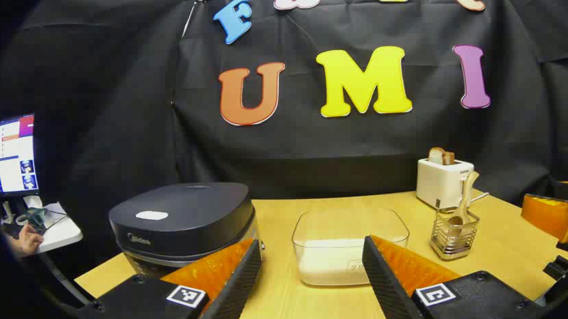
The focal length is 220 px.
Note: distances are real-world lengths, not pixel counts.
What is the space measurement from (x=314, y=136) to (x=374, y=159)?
0.771ft

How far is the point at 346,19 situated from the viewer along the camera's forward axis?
67.7 cm

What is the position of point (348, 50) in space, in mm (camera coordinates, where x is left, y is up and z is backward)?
(-228, 464, -696)

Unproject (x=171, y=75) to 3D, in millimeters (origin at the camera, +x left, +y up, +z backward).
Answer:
(600, 477, -944)

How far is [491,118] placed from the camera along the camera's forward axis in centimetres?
52.1

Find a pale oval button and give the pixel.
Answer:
(151, 215)

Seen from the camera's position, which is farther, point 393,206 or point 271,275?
point 393,206

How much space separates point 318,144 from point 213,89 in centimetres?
56.8

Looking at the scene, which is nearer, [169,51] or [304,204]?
[304,204]

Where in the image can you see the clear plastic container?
(349, 245)

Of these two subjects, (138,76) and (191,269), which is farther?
(138,76)

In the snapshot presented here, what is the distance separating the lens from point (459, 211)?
0.937 feet

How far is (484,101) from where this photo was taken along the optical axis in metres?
0.501

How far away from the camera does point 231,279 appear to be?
9.6 centimetres

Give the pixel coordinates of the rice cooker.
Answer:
(182, 227)

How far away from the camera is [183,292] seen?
71 millimetres

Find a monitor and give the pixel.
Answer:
(11, 155)

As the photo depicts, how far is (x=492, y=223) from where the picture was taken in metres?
0.326

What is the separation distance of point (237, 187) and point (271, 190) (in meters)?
0.489

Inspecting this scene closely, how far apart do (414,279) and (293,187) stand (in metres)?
0.767

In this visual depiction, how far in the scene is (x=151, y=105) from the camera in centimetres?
86.8
